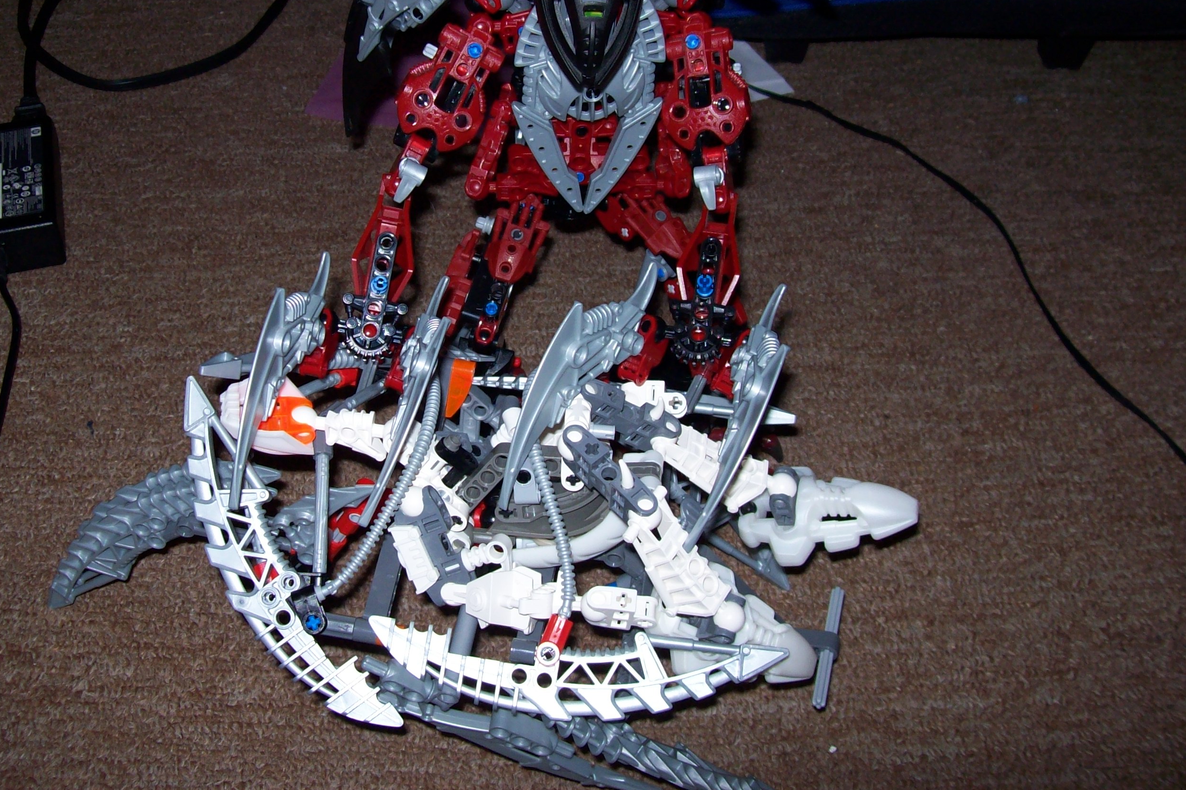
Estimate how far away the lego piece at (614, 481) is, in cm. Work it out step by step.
Opposite edges: (563, 430), (649, 516)
Real size ≈ 4.1 cm
Size in the image = √((649 - 563)² + (516 - 430)²) = 122 px
Focal length ≈ 1410 px
Distance = focal length × real size / size in the image = 1410 × 4.1 / 122 = 47.4 cm
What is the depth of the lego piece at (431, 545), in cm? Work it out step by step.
Opposite edges: (425, 485), (462, 584)
Real size ≈ 3.5 cm
Size in the image = √((462 - 425)² + (584 - 485)²) = 106 px
Distance = focal length × real size / size in the image = 1410 × 3.5 / 106 = 46.6 cm
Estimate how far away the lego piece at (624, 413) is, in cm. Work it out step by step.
Opposite edges: (583, 386), (677, 437)
Real size ≈ 4.0 cm
Size in the image = √((677 - 583)² + (437 - 386)²) = 107 px
Distance = focal length × real size / size in the image = 1410 × 4.0 / 107 = 52.7 cm
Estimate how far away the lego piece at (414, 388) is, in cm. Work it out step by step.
Opposite edges: (446, 275), (361, 525)
Real size ≈ 9.2 cm
Size in the image = √((446 - 361)² + (525 - 275)²) = 264 px
Distance = focal length × real size / size in the image = 1410 × 9.2 / 264 = 49.1 cm
